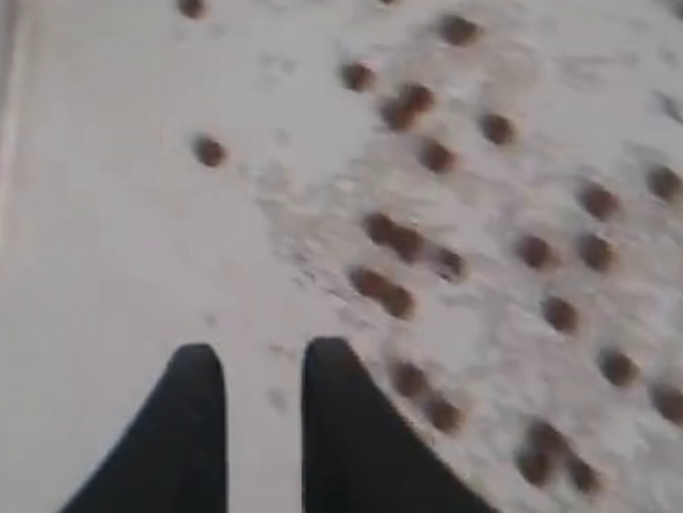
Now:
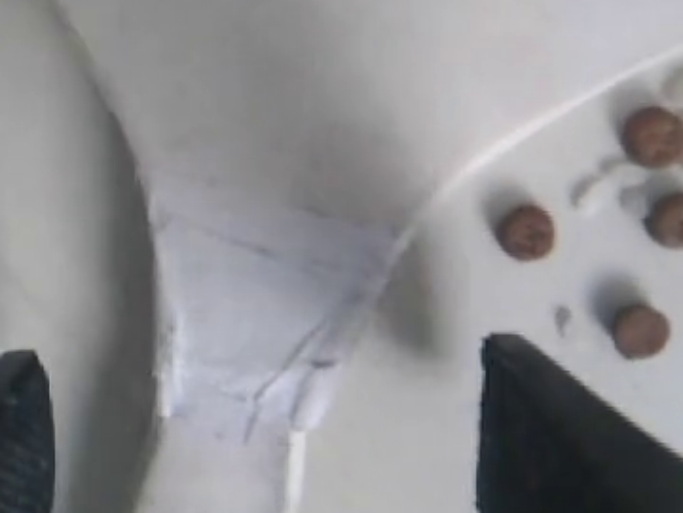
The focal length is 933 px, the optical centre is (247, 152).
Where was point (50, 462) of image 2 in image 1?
on the gripper
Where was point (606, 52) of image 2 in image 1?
out of view
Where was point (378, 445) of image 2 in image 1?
out of view
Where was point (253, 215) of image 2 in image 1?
out of view
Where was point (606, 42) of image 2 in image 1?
out of view
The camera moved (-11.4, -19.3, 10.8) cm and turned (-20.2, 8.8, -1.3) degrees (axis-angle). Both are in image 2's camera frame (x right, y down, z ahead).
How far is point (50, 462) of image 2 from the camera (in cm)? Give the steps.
Match in image 1: it moves with the camera, so can't triangulate
Depth by eye ≈ 11.7 cm
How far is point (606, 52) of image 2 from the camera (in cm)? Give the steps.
Match in image 1: out of view, so can't triangulate
Depth by eye ≈ 11.0 cm
